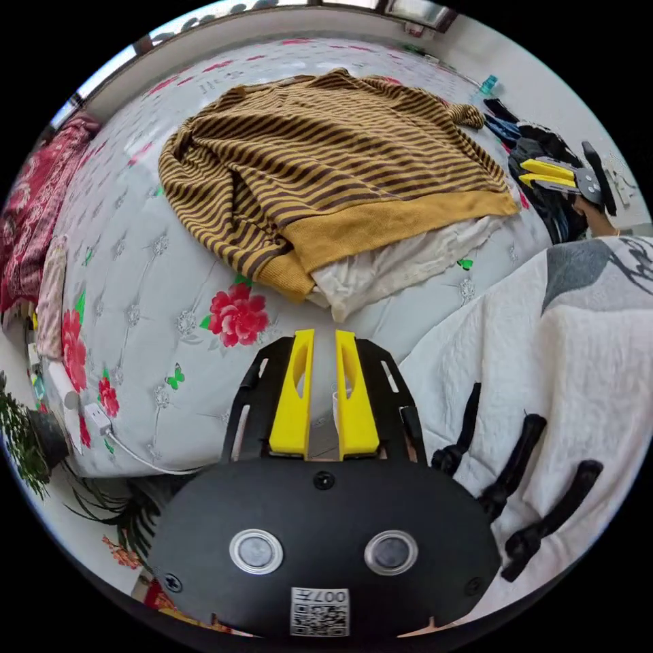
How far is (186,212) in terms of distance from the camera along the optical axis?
0.608 ft

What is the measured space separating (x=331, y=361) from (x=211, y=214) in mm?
237

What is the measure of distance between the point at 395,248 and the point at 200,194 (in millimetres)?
270

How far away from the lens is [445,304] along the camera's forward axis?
0.220m

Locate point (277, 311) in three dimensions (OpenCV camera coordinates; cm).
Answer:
(-5.6, -2.3, 20.2)

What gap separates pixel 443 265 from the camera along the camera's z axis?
21.9 cm

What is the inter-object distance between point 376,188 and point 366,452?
0.893ft

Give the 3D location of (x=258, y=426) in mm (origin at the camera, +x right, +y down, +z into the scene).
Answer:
(-27, 36, 65)

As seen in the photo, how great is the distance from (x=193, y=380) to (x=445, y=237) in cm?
37.4

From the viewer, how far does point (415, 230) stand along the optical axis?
0.655 feet

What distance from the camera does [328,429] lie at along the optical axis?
220 millimetres

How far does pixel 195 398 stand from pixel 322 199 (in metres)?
0.277

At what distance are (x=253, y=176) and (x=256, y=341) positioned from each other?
0.212 meters

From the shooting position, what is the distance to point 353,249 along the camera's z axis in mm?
179

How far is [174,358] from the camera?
0.617 feet

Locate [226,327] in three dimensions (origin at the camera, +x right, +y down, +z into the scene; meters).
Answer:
(-0.115, -0.005, 0.196)

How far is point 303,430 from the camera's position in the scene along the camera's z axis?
2.56 inches

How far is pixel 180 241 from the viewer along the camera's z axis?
0.616 ft
